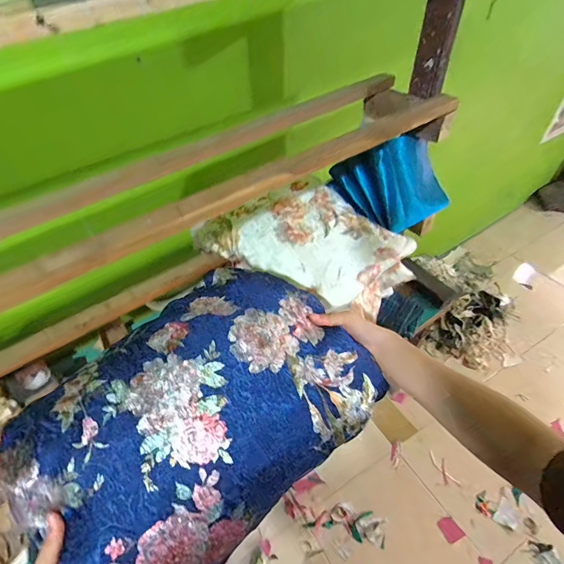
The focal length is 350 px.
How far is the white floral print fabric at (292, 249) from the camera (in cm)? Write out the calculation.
Endpoints: (196, 228), (379, 312)
Actual size ≈ 40.0 cm
Size in the image = √((379 − 196)² + (312 − 228)²) = 201 px
Distance from the camera = focal length × actual size ÷ size in the image = 350 × 40.0 ÷ 201 = 69.7 cm
